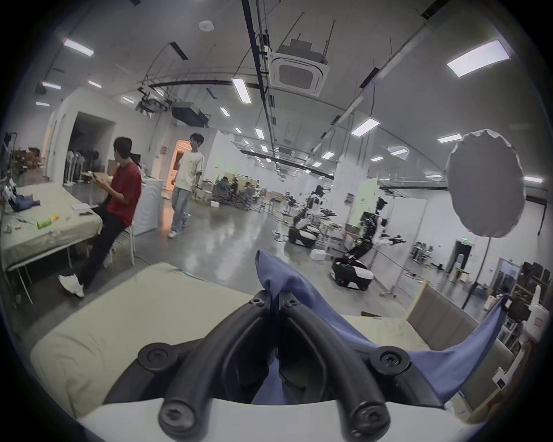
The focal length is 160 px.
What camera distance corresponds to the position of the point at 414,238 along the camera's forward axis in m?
2.090

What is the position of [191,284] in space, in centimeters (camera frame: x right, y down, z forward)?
(-51.3, 37.5, 85.4)

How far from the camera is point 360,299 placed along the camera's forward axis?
6.825 feet

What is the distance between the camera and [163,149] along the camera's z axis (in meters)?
5.698

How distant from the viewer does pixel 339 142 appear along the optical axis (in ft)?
20.477

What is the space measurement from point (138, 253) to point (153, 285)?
52.01 inches

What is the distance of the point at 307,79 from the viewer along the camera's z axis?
2.177m

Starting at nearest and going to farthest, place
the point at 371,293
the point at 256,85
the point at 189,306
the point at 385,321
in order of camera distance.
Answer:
the point at 189,306 → the point at 385,321 → the point at 371,293 → the point at 256,85

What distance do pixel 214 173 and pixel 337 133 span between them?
18.751 feet

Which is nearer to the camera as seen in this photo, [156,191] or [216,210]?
[156,191]

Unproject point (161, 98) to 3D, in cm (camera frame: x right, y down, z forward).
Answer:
(-449.2, -482.6, 411.6)

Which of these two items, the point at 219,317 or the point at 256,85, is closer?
the point at 219,317

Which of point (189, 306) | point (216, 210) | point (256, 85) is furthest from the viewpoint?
point (216, 210)

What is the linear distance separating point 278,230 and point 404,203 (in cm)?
340.7

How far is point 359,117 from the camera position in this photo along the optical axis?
505.0 centimetres

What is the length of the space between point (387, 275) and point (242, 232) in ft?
10.808

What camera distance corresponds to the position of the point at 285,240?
4.192m

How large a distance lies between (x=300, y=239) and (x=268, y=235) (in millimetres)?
824

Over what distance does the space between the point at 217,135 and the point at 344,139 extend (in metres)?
5.441

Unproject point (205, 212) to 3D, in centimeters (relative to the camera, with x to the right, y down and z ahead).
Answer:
(-214.7, -29.2, 465.2)

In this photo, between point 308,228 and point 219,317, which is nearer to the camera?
point 219,317

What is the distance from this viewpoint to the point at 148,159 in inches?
211.93

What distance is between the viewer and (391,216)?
9.587 feet
